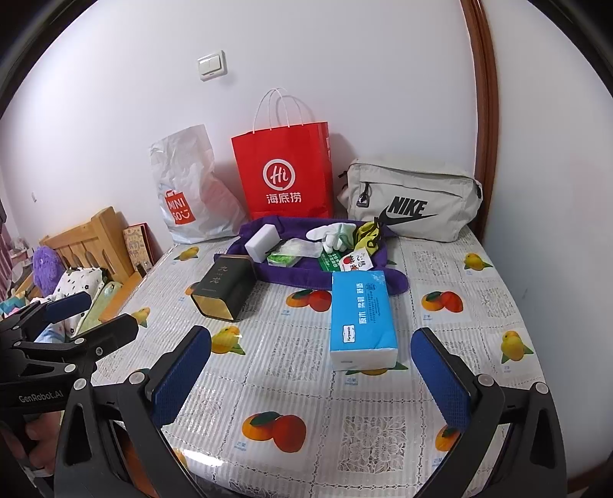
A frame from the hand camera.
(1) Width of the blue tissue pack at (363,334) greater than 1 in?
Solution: yes
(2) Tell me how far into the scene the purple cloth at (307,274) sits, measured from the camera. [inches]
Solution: 17.2 in
